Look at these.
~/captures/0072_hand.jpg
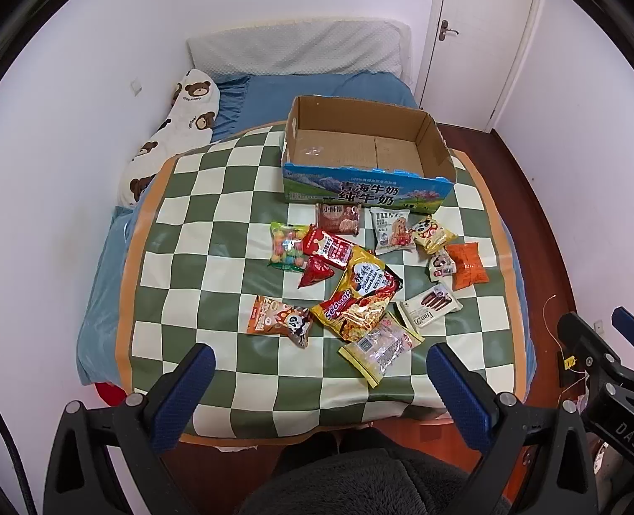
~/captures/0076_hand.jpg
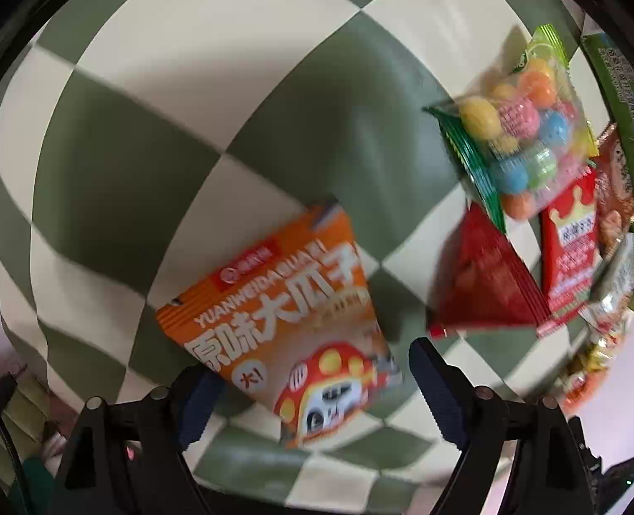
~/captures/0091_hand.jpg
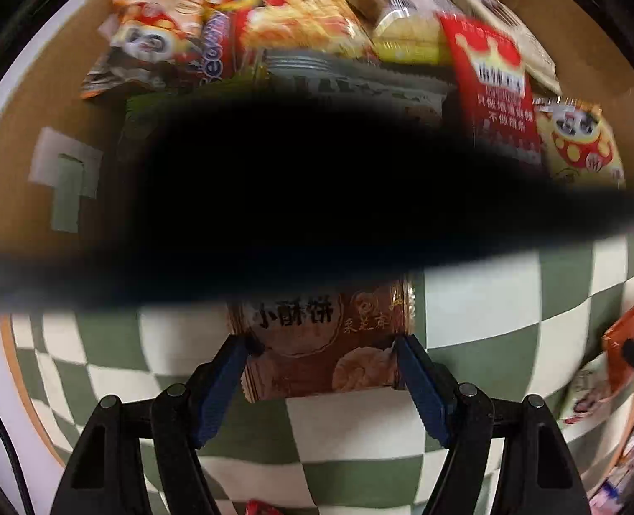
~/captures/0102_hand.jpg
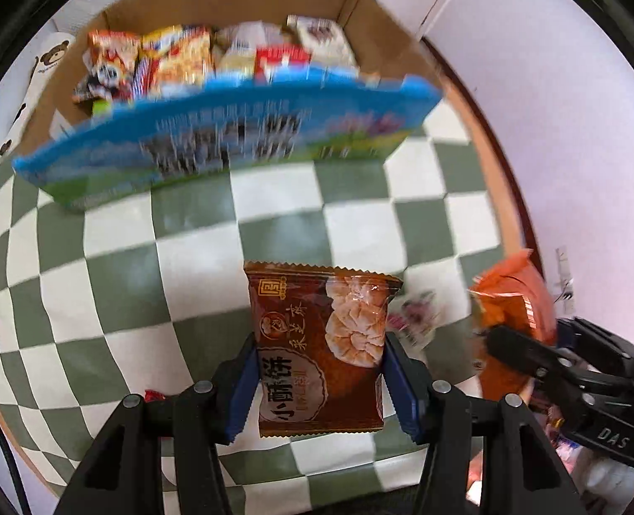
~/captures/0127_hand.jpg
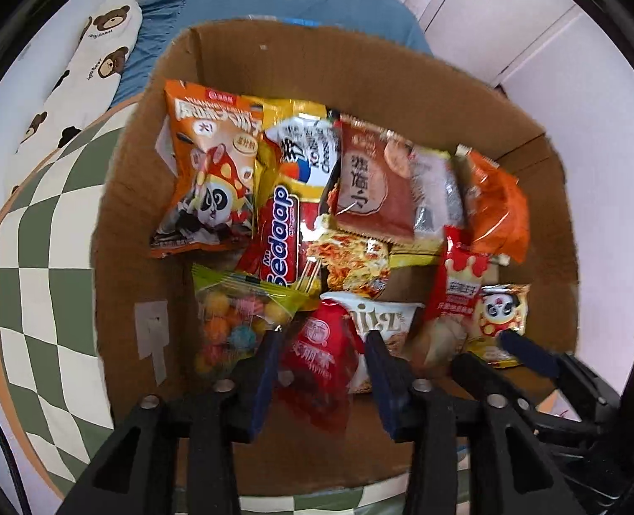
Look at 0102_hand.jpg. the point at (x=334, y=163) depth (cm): 25
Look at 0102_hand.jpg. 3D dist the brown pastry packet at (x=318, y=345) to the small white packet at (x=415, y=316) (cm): 18
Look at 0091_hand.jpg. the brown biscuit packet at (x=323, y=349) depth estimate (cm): 11
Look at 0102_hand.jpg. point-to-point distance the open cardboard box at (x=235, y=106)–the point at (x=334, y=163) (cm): 14
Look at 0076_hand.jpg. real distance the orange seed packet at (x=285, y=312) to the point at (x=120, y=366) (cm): 10
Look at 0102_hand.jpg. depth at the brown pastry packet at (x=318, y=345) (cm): 12
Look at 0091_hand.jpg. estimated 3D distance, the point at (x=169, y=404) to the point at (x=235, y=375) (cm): 4
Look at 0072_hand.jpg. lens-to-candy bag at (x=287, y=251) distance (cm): 49
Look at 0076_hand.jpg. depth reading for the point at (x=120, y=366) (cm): 10
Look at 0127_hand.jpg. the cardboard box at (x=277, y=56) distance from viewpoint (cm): 13
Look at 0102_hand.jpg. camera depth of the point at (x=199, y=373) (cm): 20
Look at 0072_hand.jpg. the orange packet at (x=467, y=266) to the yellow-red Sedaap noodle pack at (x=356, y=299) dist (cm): 26
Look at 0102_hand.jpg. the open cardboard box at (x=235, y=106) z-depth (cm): 13
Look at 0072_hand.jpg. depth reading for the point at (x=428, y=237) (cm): 50
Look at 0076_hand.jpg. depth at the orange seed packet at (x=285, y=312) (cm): 9
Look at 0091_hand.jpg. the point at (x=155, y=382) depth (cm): 13
